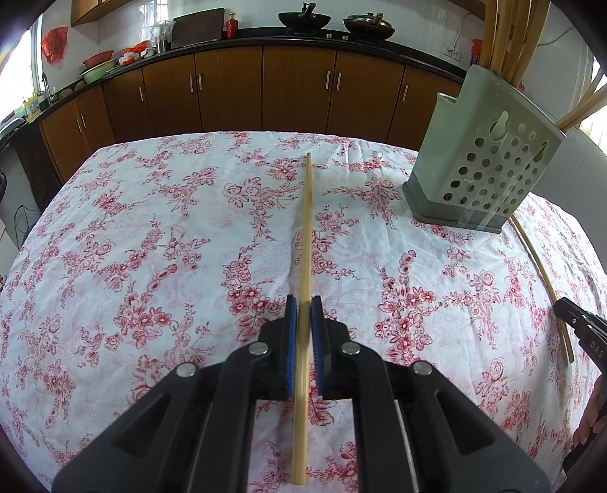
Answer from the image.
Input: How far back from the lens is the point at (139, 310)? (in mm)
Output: Roughly 111mm.
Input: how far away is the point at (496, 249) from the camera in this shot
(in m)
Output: 0.169m, roughly.
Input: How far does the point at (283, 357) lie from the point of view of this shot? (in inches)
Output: 2.9in or so.
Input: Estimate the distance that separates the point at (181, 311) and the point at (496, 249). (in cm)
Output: ~26.5cm
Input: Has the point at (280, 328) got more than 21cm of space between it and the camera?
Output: No.
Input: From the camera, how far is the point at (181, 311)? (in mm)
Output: Roughly 115mm from the viewpoint.
